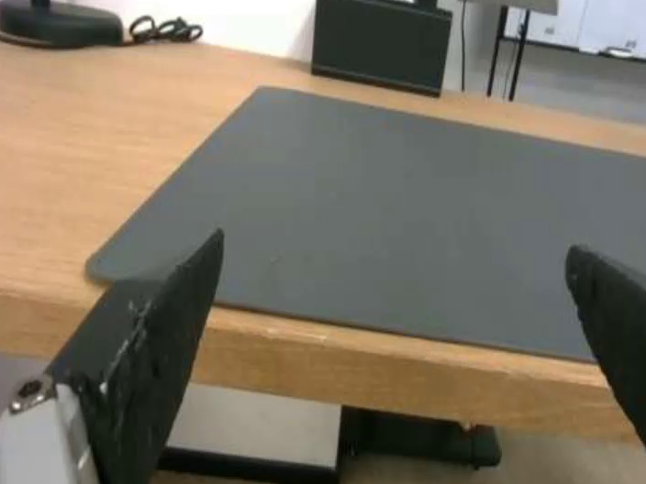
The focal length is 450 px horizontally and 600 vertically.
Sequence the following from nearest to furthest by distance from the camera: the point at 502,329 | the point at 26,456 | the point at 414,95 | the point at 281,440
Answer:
the point at 26,456 < the point at 502,329 < the point at 414,95 < the point at 281,440

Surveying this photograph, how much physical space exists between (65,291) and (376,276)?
0.140 m

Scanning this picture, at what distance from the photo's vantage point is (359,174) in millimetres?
343

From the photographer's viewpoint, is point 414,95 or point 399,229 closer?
point 399,229

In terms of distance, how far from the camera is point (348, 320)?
19.7 centimetres

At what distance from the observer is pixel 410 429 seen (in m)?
1.194

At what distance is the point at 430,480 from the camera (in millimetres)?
1128

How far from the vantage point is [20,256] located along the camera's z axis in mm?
213

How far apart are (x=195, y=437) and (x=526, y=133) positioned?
91.0 centimetres

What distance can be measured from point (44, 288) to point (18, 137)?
16.7 centimetres

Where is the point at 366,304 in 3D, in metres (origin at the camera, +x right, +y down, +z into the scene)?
(0.021, 0.022, 0.208)

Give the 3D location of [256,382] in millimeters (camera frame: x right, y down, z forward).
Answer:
(-29, 47, 200)

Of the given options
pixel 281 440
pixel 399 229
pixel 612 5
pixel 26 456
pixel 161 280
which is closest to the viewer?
pixel 26 456

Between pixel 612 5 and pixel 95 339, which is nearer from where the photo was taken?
pixel 95 339

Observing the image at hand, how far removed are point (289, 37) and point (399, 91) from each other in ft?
0.762

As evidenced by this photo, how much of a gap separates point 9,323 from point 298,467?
0.962 m

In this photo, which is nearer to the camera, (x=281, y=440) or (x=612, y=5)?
(x=281, y=440)

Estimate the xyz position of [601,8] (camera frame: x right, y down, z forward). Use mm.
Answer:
(1704, -1074, 2614)

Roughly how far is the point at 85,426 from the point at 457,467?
1246mm

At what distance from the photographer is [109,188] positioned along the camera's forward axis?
277 millimetres

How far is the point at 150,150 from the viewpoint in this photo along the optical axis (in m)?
0.335

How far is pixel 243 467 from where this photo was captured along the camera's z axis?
42.78 inches

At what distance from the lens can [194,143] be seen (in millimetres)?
358
